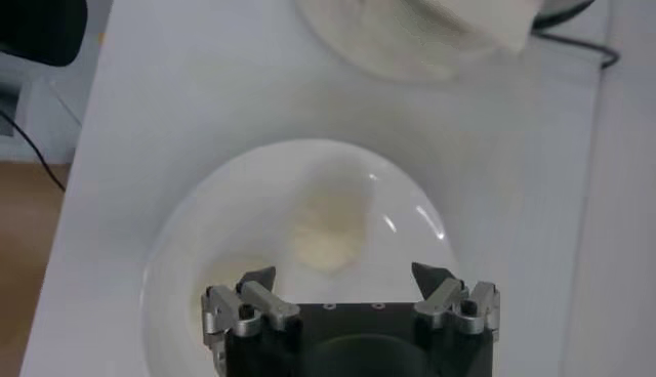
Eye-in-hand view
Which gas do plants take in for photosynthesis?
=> Carbon dioxide
Which is the more distant of pixel (343, 101) and pixel (22, 46)?
=> pixel (22, 46)
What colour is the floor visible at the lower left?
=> The floor there is brown.
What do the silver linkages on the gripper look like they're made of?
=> They look like they're made of metal.
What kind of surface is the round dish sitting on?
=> It's sitting on a plain, flat tabletop.
